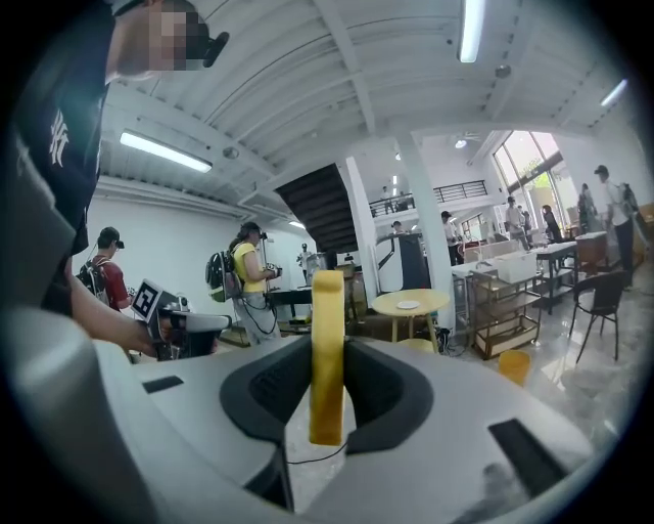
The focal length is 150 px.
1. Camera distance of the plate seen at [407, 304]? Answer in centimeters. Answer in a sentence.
From the lens, the plate seen at [407, 304] is about 94.8 centimeters away.
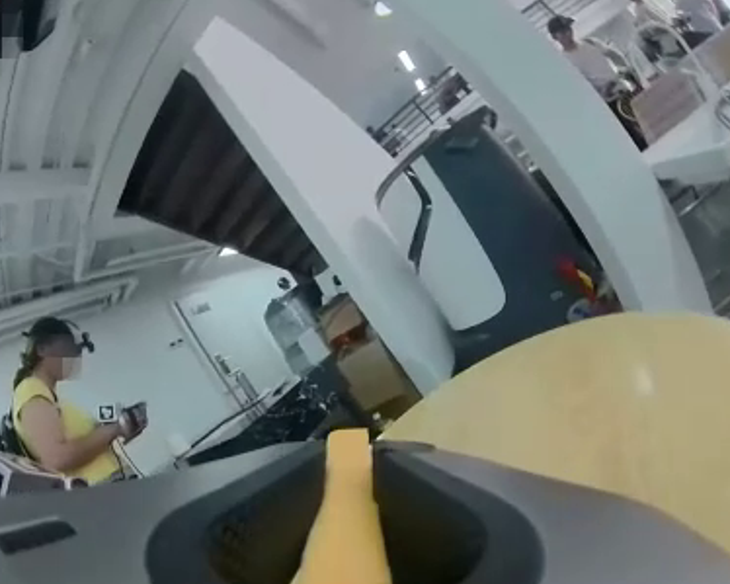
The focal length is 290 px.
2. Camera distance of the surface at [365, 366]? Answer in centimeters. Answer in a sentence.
From the lens, the surface at [365, 366] is about 122.8 centimeters away.
